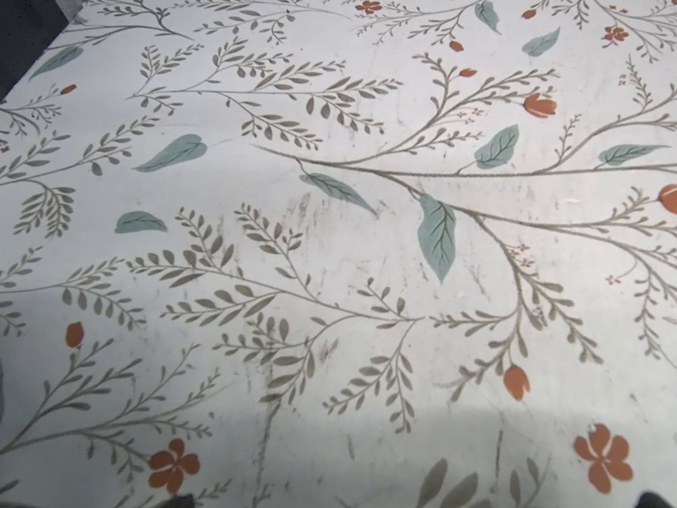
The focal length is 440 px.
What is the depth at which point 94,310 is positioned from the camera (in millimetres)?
180

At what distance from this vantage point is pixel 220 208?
7.83 inches

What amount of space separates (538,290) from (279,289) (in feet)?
0.314

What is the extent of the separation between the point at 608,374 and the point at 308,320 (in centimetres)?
10.2

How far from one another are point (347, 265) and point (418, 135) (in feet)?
0.242

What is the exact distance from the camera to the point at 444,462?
0.408ft

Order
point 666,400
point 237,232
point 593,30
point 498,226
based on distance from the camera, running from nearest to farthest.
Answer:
point 666,400 → point 498,226 → point 237,232 → point 593,30

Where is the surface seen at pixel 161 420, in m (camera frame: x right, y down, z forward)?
(-0.055, 0.050, 0.150)

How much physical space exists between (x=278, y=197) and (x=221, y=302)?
50mm

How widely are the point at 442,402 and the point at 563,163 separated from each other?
114mm

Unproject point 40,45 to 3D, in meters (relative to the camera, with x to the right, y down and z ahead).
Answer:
(-0.224, -0.149, 0.387)

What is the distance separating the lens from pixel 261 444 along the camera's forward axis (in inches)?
5.47

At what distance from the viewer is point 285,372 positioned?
5.93 inches

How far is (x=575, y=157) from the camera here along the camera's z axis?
0.180 metres

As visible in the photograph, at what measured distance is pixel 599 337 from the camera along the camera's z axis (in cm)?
13.5

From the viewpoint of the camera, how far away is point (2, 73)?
357 mm

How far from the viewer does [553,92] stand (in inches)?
8.10

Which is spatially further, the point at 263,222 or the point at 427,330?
the point at 263,222

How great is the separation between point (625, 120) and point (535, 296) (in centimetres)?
10.4

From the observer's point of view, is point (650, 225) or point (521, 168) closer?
point (650, 225)

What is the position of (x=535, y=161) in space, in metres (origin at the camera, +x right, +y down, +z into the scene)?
(0.087, -0.038, 0.183)

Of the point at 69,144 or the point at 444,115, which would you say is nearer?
the point at 444,115

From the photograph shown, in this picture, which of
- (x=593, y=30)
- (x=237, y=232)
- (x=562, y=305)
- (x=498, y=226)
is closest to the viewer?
(x=562, y=305)
